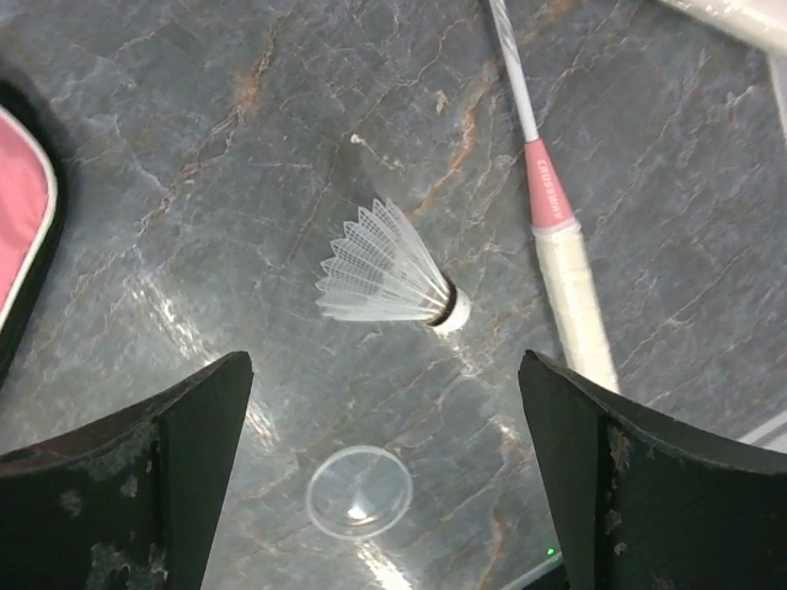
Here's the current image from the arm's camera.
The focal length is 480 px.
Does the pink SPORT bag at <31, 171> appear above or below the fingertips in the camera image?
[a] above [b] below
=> [a]
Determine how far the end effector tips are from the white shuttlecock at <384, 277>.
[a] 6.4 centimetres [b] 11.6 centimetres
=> [b]
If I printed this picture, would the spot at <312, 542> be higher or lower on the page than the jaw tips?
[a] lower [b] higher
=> [a]
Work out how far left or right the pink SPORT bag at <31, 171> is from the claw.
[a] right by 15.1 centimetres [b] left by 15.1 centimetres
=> [b]
